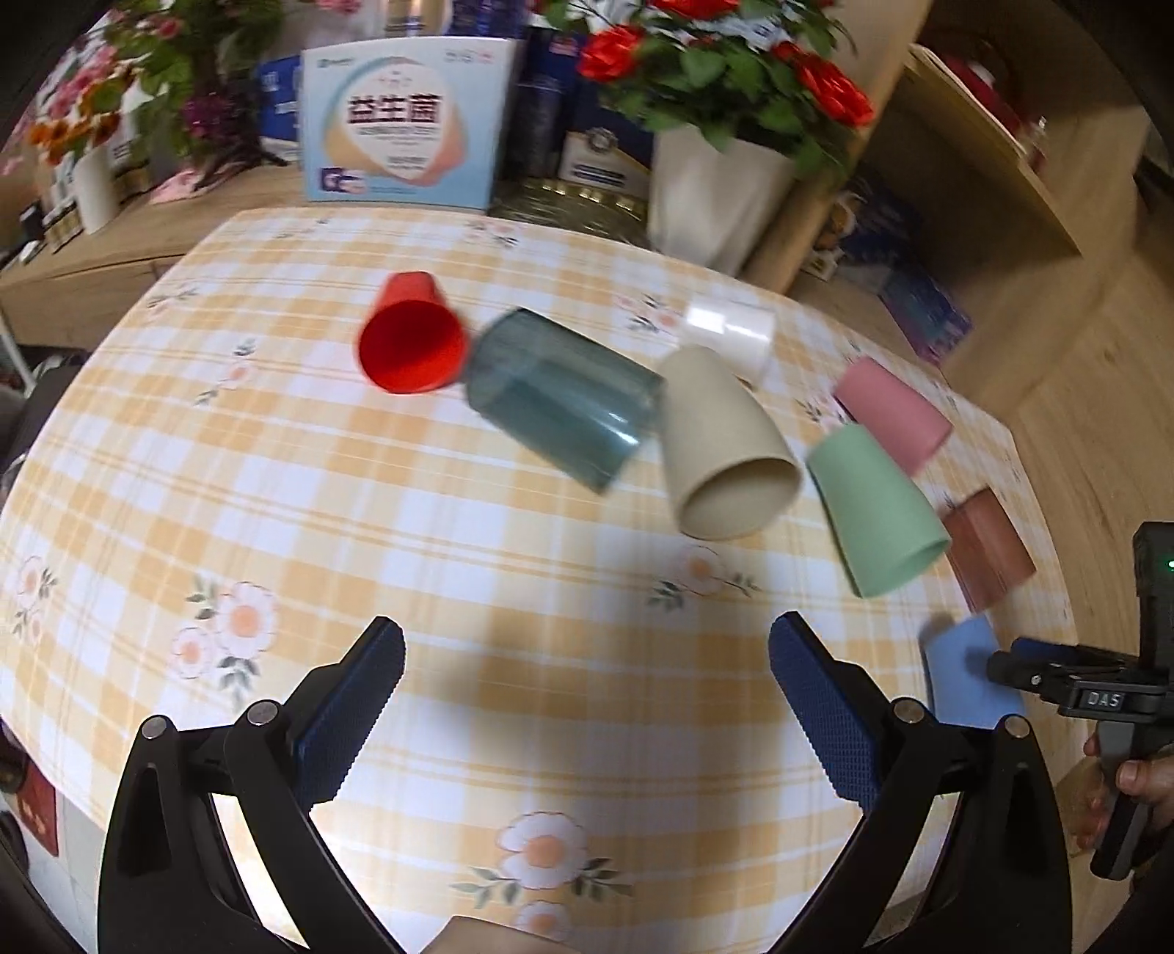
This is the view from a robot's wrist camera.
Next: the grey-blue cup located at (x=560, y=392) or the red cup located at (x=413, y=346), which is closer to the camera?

grey-blue cup

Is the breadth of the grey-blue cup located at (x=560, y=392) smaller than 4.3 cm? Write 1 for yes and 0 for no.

0

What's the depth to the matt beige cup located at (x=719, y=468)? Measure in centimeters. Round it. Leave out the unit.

20

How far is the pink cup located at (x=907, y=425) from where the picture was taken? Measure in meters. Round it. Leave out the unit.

0.30

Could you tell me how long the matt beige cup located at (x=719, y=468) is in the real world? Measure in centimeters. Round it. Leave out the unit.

12

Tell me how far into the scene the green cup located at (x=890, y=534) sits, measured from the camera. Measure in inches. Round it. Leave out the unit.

9

